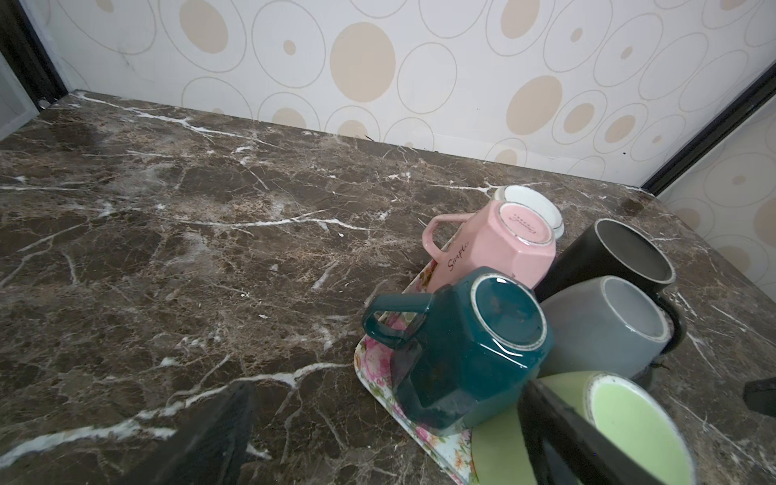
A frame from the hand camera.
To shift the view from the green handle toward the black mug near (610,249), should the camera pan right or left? right
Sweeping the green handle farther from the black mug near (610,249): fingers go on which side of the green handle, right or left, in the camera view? right
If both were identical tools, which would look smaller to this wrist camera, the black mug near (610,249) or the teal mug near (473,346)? the black mug
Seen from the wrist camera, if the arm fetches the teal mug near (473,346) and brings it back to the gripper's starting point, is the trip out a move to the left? no
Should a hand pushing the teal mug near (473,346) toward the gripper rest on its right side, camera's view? yes
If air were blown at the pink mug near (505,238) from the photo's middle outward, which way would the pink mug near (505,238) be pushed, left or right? right
